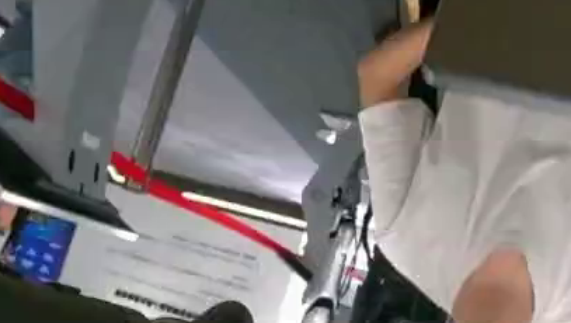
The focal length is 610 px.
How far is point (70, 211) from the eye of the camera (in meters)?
1.32

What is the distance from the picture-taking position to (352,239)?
194.8 centimetres

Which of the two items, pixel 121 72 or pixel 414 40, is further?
pixel 121 72

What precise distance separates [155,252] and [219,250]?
2.759 feet

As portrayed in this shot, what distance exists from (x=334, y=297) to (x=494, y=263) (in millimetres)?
1054

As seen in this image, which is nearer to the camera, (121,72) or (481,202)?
(481,202)

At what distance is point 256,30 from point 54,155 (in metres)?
1.65

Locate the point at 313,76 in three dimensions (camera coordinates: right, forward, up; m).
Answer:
(0.151, 3.213, 0.442)

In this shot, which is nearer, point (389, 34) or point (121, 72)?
point (389, 34)

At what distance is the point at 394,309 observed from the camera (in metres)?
1.94

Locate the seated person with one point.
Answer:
[538,201]

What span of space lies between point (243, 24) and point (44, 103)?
5.091 feet

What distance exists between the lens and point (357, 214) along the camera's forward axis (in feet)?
6.46

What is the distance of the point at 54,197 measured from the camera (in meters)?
1.29

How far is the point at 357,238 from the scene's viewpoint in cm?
195.5

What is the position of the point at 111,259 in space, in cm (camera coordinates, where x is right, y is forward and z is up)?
(-222.2, 787.8, -126.0)

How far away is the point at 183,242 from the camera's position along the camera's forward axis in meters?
7.81

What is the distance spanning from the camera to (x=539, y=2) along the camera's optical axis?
179mm
